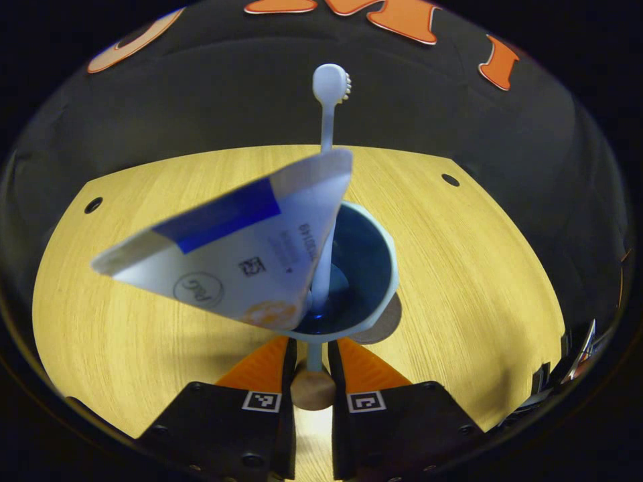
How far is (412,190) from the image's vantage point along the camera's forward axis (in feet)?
1.28

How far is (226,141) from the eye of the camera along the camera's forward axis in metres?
0.38

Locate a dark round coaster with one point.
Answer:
(385, 325)

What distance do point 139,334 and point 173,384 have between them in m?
0.08

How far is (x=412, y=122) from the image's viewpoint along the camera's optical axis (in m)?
0.39

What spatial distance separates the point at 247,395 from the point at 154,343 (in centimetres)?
19.5

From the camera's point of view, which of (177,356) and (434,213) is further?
(434,213)

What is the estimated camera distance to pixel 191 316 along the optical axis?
0.632ft

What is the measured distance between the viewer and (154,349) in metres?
0.16

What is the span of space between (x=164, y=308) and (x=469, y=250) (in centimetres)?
46.7

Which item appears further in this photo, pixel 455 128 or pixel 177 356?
pixel 455 128

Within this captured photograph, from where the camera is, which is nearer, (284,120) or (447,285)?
(447,285)

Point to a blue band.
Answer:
(230, 217)

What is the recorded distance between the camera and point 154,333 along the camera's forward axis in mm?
168

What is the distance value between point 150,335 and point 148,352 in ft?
0.09

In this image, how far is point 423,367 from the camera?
0.629 feet

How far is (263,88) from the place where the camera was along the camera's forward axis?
0.29m

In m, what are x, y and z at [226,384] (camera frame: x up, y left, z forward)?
(-0.076, 0.043, 0.071)

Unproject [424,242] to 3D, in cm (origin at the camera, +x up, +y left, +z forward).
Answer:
(-0.2, -16.1, 30.6)

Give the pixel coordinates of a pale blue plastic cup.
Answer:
(371, 268)

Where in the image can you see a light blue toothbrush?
[325, 114]
